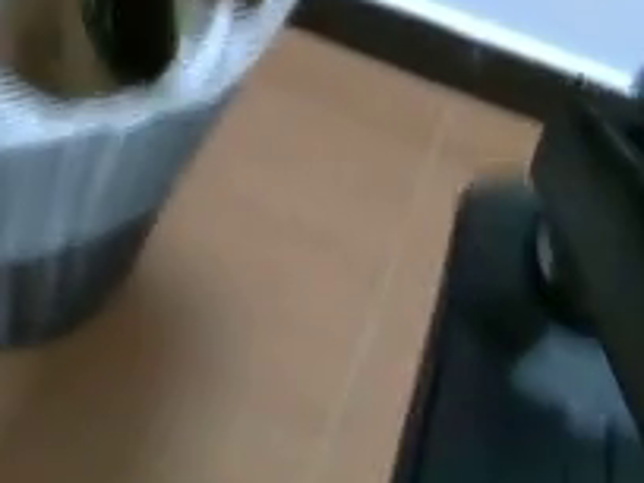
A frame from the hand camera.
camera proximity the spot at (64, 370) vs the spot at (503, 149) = The spot at (64, 370)
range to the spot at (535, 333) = 21 in
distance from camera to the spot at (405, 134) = 51 in
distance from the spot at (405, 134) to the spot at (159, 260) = 15 in
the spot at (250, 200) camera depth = 46 in
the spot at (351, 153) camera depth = 49 in
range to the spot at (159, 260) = 43 in
